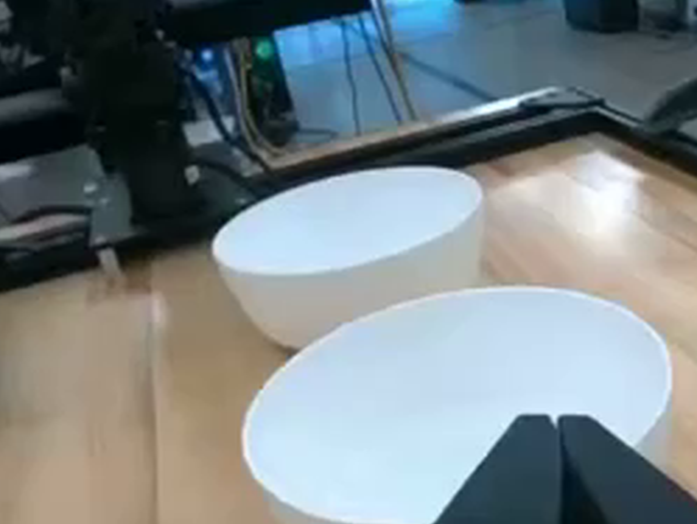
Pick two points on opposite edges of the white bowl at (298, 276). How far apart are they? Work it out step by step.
Physical size ≈ 14.8 cm
Opposite edges: (232, 291), (482, 201)
Size in the image = √((482 - 232)² + (291 - 201)²) = 266 px
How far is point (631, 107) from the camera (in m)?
0.796
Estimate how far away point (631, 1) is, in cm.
475.7
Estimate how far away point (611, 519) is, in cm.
7.9
